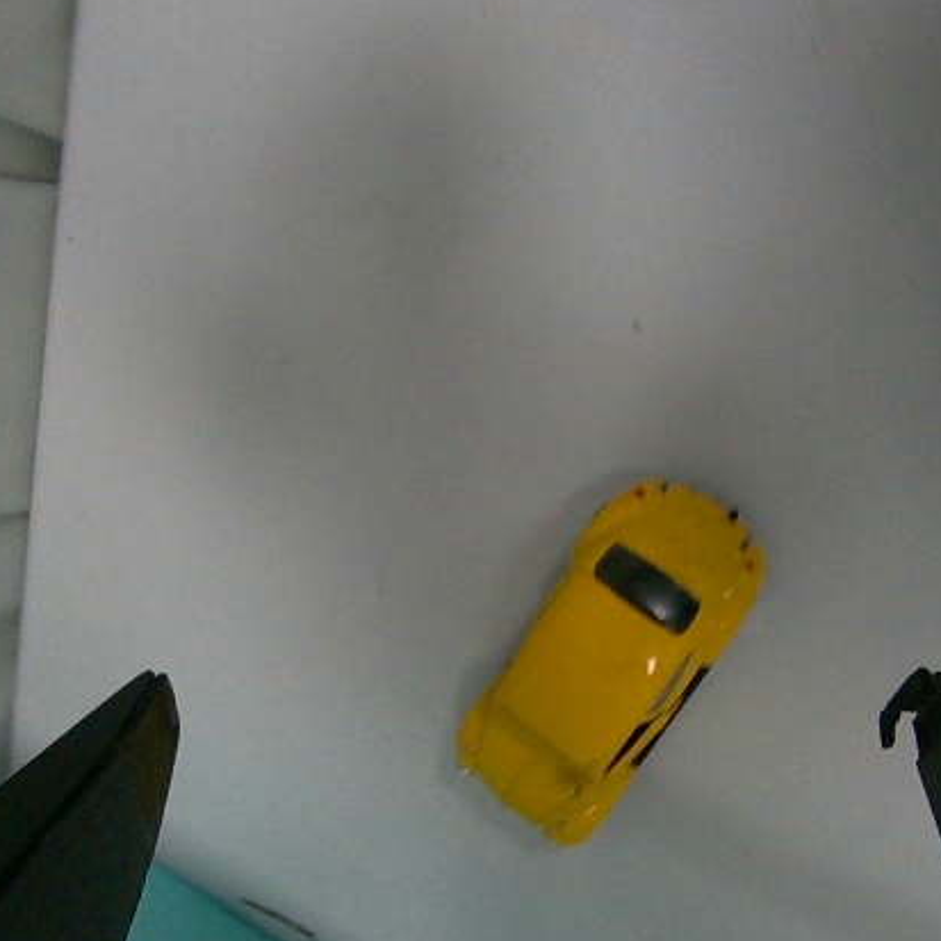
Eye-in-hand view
Along the approach direction, how far must the gripper still advance to reach the small glossy yellow beetle toy?
=> approximately 3.5 in
How big is the sideways gap from the hand to the small glossy yellow beetle toy, and which way?
=> right: 1.2 in
